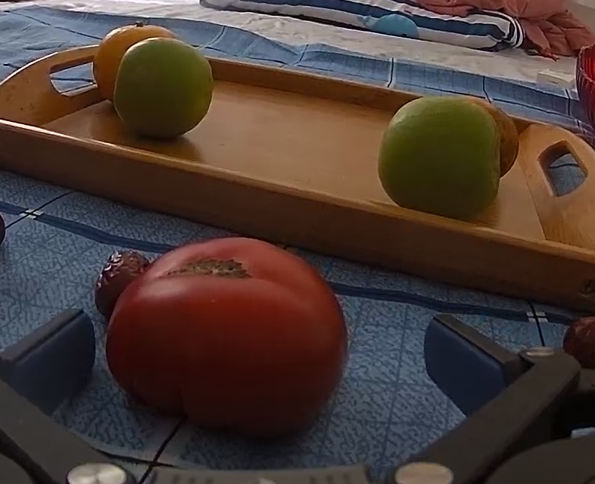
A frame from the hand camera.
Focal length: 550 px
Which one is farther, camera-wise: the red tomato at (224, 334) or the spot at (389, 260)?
The spot at (389, 260)
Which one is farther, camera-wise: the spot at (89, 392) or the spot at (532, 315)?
The spot at (532, 315)
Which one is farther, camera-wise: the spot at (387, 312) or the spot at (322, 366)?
The spot at (387, 312)
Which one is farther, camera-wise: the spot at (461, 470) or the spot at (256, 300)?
The spot at (256, 300)
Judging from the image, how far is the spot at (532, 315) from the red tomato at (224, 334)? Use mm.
146 mm
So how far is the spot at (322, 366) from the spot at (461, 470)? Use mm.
62 mm
